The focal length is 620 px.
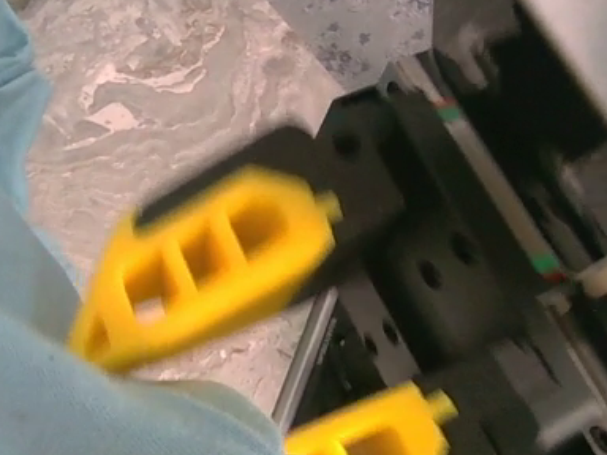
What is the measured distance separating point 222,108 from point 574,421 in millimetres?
402

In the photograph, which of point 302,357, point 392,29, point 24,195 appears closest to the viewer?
point 24,195

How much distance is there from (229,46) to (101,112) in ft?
0.495

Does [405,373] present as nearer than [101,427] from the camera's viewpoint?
No

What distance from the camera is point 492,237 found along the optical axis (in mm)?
119

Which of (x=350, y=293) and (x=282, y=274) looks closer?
(x=282, y=274)

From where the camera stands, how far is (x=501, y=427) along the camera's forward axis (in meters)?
0.114

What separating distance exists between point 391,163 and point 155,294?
55 mm

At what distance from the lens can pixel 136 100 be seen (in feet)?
1.380

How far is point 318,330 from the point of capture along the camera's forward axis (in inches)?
18.48

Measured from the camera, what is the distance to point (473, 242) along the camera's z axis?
0.119 metres

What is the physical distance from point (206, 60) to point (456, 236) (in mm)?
396

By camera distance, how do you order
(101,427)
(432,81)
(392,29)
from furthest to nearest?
(392,29) > (432,81) > (101,427)

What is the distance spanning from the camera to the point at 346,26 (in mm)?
638

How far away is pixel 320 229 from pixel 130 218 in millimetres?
37

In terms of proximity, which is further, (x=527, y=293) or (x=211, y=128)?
(x=211, y=128)

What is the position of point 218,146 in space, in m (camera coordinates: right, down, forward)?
(-0.063, -0.060, 0.463)

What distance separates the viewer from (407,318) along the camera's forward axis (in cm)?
14.7

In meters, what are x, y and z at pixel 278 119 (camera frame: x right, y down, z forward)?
(-0.021, -0.090, 0.524)

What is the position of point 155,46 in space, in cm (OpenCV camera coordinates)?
(-10.7, -13.1, 44.9)

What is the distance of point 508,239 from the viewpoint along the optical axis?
120mm

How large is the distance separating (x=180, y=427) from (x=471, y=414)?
58 millimetres

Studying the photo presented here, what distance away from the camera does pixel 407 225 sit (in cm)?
13.4
